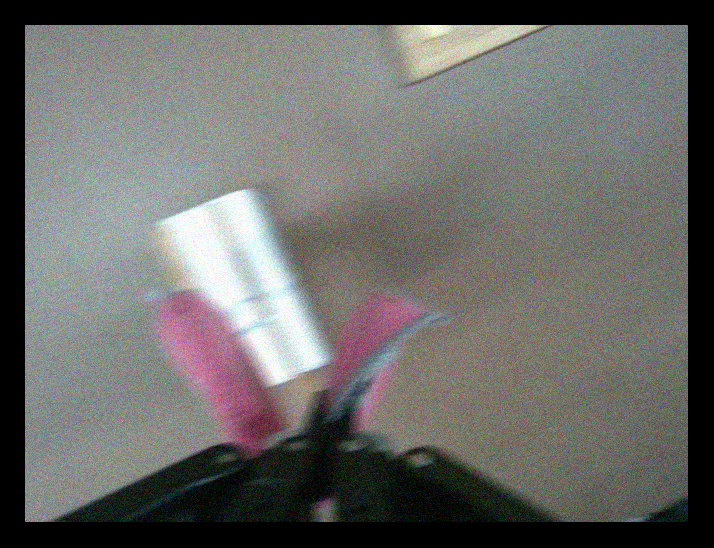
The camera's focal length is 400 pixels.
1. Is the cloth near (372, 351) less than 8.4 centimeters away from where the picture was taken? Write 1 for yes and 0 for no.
0
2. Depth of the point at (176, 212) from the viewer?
Approximately 44.6 centimeters.
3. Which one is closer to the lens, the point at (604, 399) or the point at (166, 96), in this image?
It's the point at (166, 96).
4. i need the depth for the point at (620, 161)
Maybe 53.3 centimeters.
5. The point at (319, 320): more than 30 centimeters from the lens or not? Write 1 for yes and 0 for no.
1
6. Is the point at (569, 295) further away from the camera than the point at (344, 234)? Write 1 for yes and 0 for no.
1
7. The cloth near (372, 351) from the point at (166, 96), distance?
The distance is about 40.0 centimeters.
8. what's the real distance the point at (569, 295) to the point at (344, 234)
They're about 34.1 centimeters apart.
